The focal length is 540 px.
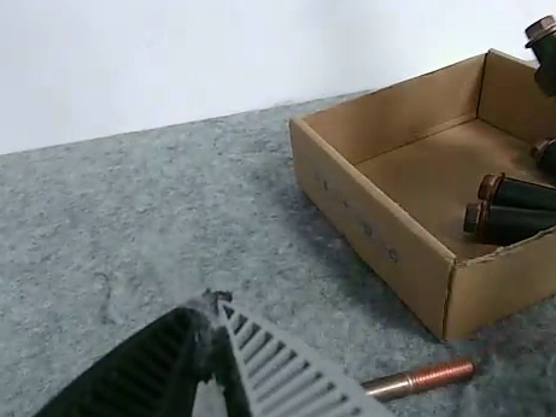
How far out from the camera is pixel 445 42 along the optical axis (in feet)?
1.477

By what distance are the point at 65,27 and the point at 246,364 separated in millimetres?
381

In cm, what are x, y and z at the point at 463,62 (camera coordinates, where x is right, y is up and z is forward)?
(12.0, 9.5, 36.6)

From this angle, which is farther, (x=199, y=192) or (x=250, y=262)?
(x=199, y=192)

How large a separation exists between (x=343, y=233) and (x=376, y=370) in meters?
0.090

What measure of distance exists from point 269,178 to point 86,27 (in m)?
0.185

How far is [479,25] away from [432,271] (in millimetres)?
289

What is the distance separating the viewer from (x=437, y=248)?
0.224 metres

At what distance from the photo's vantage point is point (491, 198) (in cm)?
30.2

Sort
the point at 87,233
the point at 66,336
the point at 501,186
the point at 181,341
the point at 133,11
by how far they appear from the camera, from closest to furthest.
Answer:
the point at 181,341 < the point at 66,336 < the point at 501,186 < the point at 87,233 < the point at 133,11

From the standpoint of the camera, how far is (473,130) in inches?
15.09

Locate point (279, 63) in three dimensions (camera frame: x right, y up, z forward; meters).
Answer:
(0.001, 0.117, 0.444)

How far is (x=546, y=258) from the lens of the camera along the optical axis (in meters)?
0.239

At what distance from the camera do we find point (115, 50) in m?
0.421

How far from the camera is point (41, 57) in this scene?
16.45 inches

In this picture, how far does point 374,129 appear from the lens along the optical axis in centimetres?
36.2
